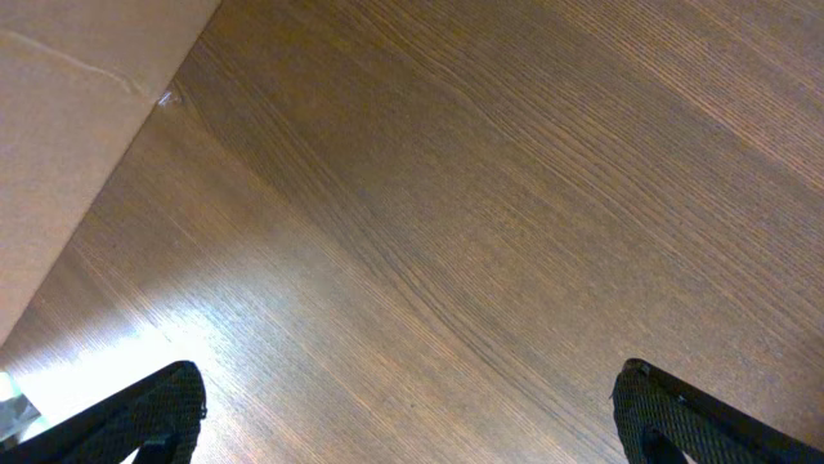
Operator: Camera view: the cardboard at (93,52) left or right of the gripper?
Robot: Left.
Operator: gripper pushed 22 centimetres where it points... still short of the cardboard?
Robot: Yes.
